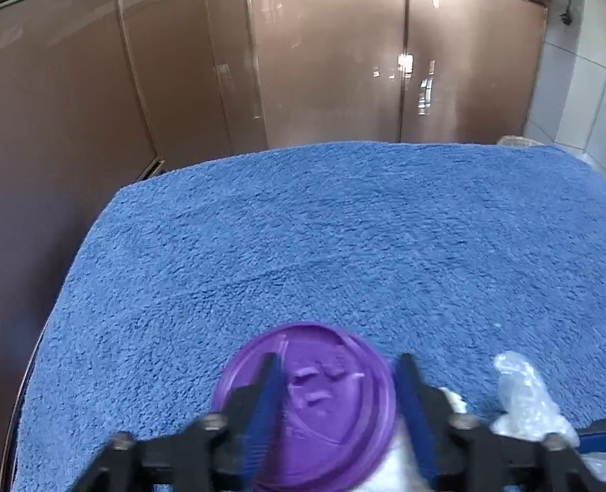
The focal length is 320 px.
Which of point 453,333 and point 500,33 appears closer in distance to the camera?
point 453,333

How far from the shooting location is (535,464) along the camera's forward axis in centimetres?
4.9

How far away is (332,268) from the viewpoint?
7.62 inches

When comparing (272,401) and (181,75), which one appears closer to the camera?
(272,401)

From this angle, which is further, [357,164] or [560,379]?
[357,164]

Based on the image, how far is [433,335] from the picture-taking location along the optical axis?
0.15 metres

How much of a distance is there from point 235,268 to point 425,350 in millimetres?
125

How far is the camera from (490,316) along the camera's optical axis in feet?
0.51

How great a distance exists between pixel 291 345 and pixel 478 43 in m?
1.02

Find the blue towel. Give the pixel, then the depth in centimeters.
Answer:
[370,240], 20.7 centimeters

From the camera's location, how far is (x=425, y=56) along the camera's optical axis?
0.78 meters

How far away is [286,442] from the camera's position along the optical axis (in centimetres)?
10.0

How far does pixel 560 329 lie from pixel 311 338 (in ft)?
0.50

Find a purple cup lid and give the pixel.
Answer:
(323,411)

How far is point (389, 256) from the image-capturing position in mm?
195

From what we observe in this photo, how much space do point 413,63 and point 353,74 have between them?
0.609 feet

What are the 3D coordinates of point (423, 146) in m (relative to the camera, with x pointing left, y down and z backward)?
(-0.117, -0.102, -0.292)

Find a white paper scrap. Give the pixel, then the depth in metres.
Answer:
(396, 483), 0.095 metres

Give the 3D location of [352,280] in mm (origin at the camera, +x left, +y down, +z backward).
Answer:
(-29, 20, -185)

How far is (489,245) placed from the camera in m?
0.20
